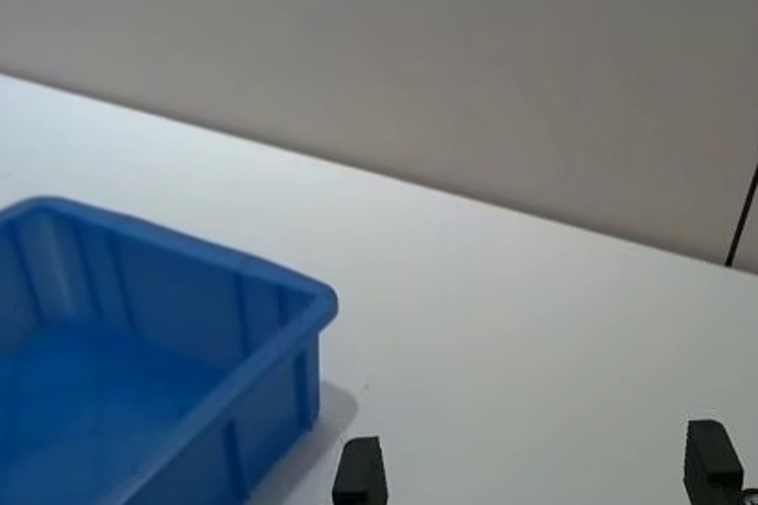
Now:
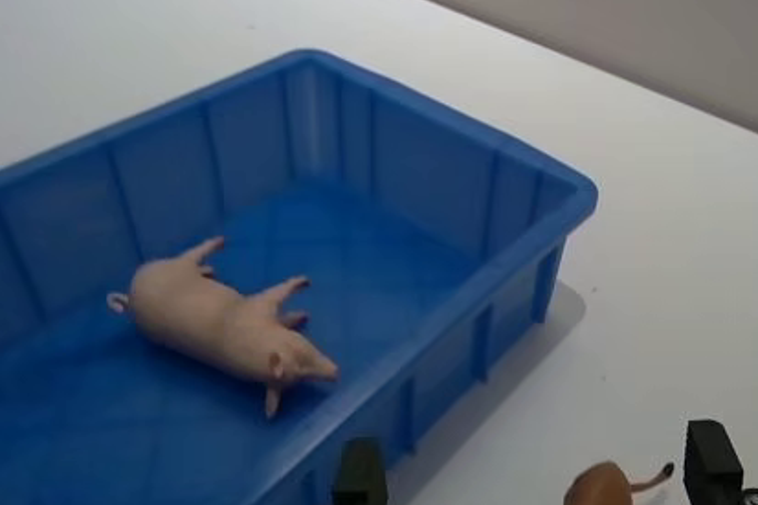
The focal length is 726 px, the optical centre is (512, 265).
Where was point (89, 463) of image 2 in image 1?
out of view
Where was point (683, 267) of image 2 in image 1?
[452, 349]
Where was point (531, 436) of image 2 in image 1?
out of view
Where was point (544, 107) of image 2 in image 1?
[315, 217]
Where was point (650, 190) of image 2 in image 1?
[420, 281]
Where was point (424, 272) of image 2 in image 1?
[188, 400]
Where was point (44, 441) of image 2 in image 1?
out of view
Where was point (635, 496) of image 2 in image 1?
out of view
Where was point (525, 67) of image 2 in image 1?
[297, 180]
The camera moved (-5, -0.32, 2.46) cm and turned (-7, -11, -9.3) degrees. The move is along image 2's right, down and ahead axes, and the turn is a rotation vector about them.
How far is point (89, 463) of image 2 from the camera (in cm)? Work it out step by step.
Match in image 1: out of view, so can't triangulate
Depth by eye: about 25.4 cm
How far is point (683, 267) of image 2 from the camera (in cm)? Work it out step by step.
Match in image 1: (452, 349)
Lens distortion: small
Without the rotation = (452, 349) rotated by (7, 11, 9.3) degrees = (586, 261)
Parallax in x = 586 - 683 = -97 px
Pixels from centre = 586 - 512 = 74 px
Depth = (focal length * move right - pixels from centre * move ahead) / parallax = (726 * (-5) - 74 * 2.46) / (-97) = (-3630 - 182.04) / (-97) = -3812.04 / (-97) = 39.3 cm
